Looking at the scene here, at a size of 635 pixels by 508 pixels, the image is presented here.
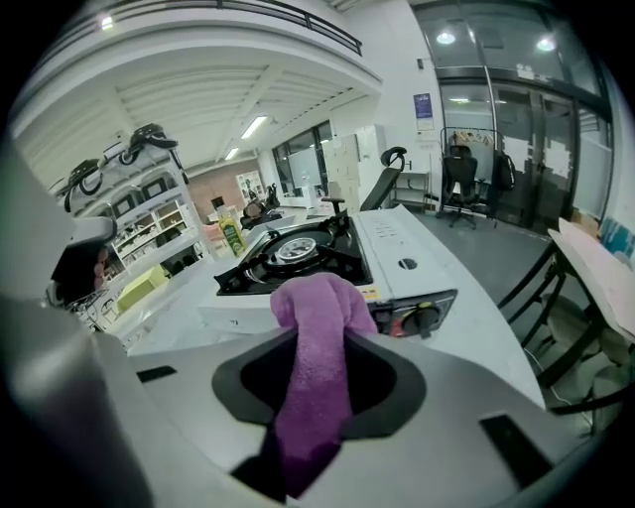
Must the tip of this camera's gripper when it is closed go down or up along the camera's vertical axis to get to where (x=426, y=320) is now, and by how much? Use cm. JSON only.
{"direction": "down", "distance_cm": 2.0}

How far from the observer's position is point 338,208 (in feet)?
4.91

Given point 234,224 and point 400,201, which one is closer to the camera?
point 234,224

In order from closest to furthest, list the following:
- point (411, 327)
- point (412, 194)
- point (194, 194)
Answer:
point (411, 327), point (412, 194), point (194, 194)

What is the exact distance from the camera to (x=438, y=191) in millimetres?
2171

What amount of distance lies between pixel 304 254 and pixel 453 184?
258.4cm

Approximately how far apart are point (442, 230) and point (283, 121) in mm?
4681

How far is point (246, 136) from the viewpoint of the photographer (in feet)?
9.11

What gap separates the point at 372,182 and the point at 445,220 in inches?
58.44

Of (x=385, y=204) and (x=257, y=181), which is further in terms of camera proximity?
(x=257, y=181)

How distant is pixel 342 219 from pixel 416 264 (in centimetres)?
18.8

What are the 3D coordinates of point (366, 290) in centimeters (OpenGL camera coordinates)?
(4.5, -3.5, -14.4)

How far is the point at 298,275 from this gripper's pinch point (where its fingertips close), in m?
0.10

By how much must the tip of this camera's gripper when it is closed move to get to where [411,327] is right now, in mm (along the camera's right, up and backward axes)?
(108, -30, -39)

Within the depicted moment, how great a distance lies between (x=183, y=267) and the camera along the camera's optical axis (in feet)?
5.01

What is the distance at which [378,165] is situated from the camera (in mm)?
2401

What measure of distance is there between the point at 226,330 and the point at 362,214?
1.128ft

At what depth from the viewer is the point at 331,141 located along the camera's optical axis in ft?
9.09

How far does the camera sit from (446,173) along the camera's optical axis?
5.431 feet

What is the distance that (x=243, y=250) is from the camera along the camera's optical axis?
1.385 ft

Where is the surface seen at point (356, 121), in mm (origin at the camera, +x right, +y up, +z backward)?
(737, 2828, -2504)

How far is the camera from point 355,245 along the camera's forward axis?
0.727 ft

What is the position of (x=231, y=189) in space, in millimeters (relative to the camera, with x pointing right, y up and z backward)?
(-3256, 2396, -4688)

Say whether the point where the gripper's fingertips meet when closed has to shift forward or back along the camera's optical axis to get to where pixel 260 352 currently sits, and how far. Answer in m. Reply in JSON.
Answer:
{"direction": "back", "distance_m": 0.039}

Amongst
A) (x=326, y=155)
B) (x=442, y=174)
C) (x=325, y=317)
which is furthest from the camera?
(x=326, y=155)

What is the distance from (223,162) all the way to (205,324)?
615.2 centimetres

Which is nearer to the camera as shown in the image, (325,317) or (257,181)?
(325,317)
